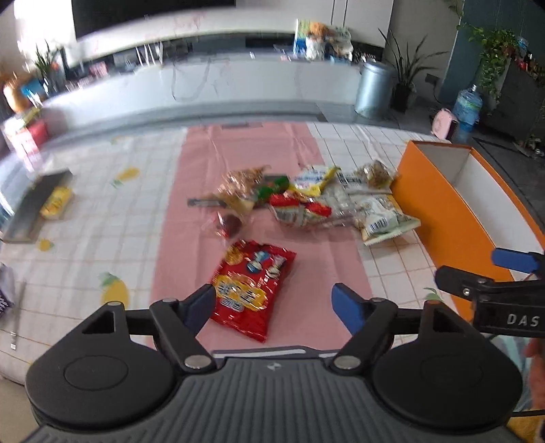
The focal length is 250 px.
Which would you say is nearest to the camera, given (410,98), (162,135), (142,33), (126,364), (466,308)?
(126,364)

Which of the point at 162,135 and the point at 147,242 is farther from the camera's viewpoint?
the point at 162,135

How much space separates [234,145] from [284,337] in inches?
15.57

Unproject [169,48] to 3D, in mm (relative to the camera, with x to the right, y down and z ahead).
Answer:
(-741, -1272, 1356)

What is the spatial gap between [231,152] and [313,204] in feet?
0.813

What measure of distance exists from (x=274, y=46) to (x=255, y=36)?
165 mm

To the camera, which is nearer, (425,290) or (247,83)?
(425,290)

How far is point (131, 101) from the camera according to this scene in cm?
139.5

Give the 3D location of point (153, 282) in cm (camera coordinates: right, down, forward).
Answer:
(-16.0, 7.2, 30.6)

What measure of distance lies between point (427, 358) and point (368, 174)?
1.340 feet

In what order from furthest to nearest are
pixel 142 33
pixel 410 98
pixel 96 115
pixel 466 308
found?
pixel 410 98 → pixel 96 115 → pixel 142 33 → pixel 466 308

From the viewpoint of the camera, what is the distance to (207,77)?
1.411 metres

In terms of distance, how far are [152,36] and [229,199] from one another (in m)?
1.790

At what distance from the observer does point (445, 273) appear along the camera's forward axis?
152 mm

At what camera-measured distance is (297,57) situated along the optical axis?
1490 mm

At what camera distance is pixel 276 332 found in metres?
0.279

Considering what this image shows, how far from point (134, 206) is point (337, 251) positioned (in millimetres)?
343

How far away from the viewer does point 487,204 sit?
39.8 cm

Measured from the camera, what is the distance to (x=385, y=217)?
34.0 centimetres

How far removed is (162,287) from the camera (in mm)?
304

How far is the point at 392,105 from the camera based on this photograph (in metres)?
1.773

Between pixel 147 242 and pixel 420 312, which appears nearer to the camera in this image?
pixel 420 312

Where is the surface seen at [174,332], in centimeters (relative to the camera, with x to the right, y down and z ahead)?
(-3.2, 3.3, 7.2)
